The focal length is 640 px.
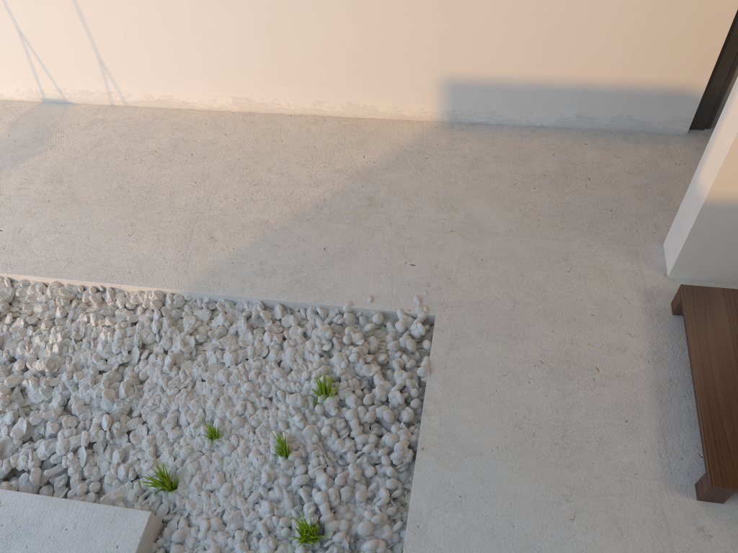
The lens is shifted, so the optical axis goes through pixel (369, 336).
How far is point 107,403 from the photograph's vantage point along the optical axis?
208cm

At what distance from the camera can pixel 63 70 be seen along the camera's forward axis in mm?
2940

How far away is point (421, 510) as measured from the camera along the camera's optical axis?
1787 mm

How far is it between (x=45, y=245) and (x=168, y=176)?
22.4 inches

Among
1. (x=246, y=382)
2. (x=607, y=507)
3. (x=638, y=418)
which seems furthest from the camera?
(x=246, y=382)

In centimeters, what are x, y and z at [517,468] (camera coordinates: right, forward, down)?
(43, 184, 38)

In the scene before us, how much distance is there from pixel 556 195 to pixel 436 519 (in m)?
1.40

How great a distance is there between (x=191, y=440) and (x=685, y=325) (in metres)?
1.59

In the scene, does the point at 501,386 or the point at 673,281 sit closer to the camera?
the point at 501,386

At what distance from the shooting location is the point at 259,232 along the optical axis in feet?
8.14

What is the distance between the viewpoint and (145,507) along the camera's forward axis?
1.88 metres

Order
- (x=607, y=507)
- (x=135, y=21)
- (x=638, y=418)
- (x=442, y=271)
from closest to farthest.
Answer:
(x=607, y=507)
(x=638, y=418)
(x=442, y=271)
(x=135, y=21)

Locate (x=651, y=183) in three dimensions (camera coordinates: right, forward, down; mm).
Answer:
(1111, 2505, -601)

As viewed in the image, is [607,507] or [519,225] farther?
[519,225]

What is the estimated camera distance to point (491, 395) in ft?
6.53

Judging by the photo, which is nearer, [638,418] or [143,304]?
[638,418]

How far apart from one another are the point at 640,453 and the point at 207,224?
1768 mm

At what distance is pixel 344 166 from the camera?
2681mm

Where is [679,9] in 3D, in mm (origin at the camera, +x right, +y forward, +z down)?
(1109, 2275, -1172)

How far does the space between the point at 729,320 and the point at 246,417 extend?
60.8 inches

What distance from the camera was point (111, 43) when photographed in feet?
9.12

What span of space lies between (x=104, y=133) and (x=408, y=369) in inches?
74.7

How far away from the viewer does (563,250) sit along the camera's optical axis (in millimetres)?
2326
